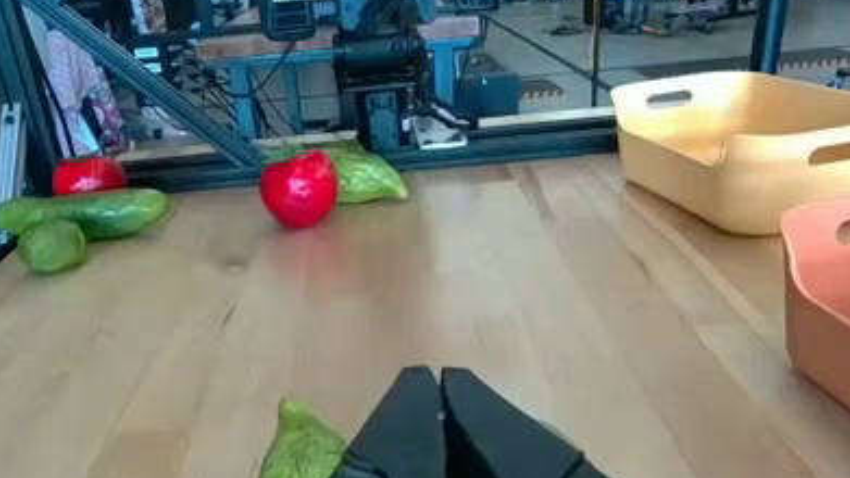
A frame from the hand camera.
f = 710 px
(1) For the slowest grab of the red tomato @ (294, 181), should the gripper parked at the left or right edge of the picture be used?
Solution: right
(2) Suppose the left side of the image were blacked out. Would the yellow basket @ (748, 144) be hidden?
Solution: no
